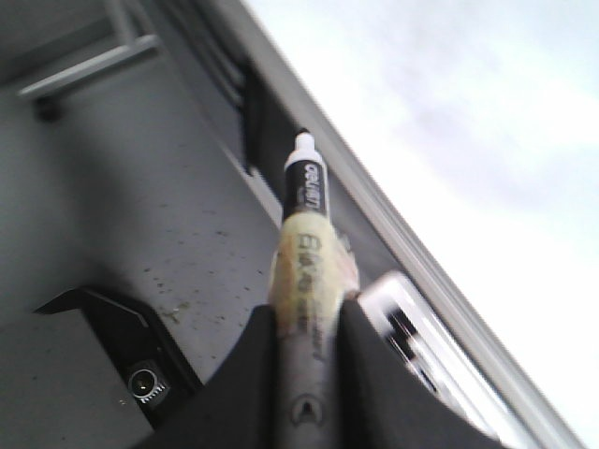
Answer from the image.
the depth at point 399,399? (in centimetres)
~7.3 cm
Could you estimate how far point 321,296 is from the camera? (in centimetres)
~10.8 cm
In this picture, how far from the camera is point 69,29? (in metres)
~1.181 m
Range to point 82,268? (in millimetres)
~1073 mm
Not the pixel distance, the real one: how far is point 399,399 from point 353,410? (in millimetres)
~10 mm
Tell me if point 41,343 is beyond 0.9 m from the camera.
Nope
